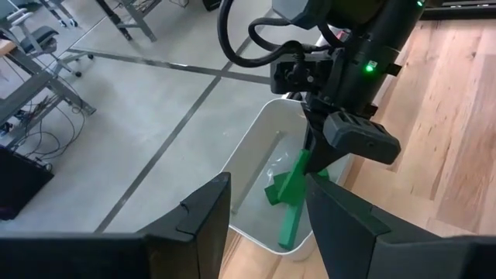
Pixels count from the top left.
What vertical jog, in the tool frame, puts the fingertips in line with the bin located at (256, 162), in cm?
You'd move 11.0 cm down.

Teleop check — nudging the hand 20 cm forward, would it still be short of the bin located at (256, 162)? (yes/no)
Yes.

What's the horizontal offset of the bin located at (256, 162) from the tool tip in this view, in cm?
Maybe 0.1 cm left.

